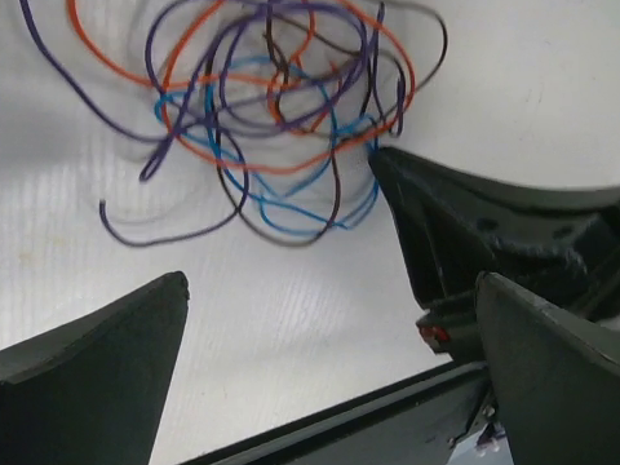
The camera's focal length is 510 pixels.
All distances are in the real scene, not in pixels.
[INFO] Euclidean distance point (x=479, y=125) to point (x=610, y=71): 15.7 cm
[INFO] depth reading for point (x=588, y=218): 16.9 cm
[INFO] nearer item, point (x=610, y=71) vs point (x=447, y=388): Point (x=610, y=71)
